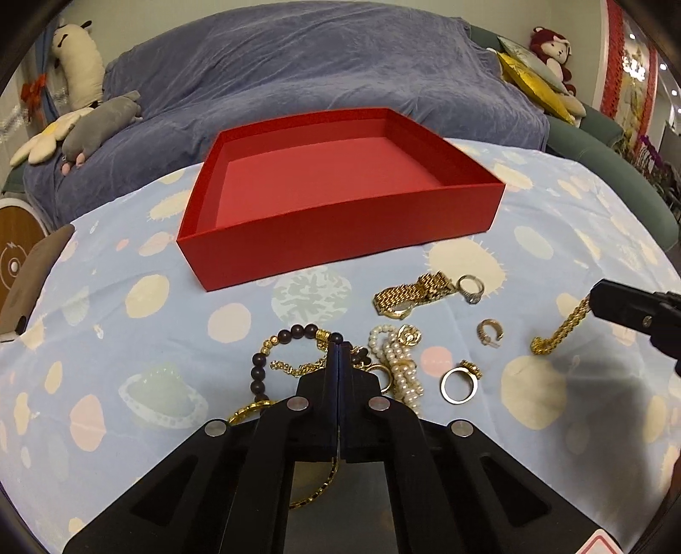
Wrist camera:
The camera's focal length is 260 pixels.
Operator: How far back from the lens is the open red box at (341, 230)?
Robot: 0.167 meters
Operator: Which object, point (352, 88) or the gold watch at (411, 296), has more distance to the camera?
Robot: point (352, 88)
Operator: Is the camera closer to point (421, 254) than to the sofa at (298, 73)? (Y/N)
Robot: Y
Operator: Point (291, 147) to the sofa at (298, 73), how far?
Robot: 0.815 meters
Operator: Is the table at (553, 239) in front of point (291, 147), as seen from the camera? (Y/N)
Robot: Y
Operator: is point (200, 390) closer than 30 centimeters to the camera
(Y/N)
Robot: Y
